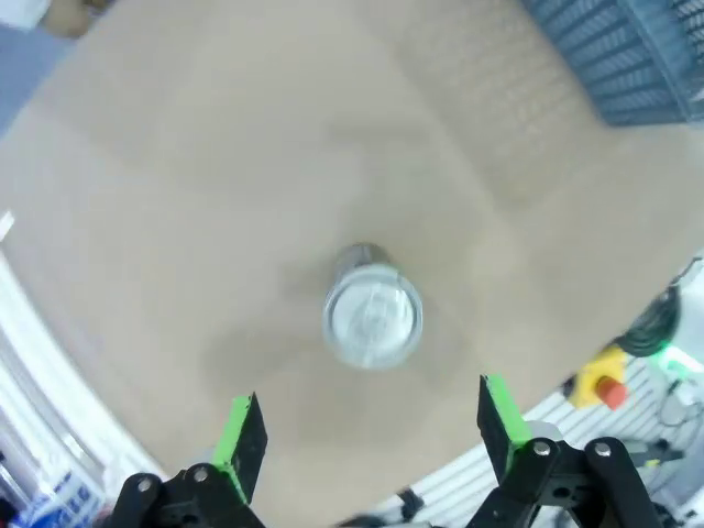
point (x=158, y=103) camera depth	30 centimeters.
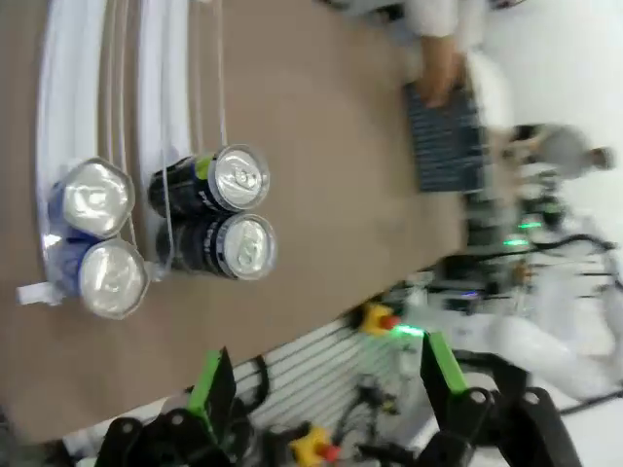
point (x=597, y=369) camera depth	65 centimeters.
